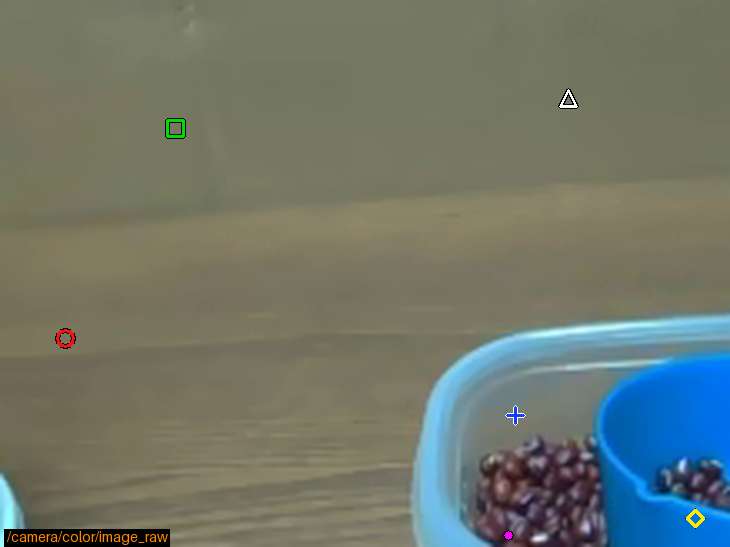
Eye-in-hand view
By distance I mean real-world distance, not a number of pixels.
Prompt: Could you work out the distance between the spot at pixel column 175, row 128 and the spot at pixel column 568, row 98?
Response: approximately 22.8 cm

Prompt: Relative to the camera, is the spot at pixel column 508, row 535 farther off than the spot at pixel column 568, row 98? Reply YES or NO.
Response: NO

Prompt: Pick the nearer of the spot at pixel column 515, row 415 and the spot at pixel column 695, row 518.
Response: the spot at pixel column 695, row 518

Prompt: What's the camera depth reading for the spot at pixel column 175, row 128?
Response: approximately 63.5 cm

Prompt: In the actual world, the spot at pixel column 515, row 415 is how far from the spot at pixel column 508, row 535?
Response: approximately 4.4 cm

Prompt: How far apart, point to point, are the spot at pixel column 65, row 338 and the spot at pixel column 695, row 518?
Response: approximately 34.9 cm

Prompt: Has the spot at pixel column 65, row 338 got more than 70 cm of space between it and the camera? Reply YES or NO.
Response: NO

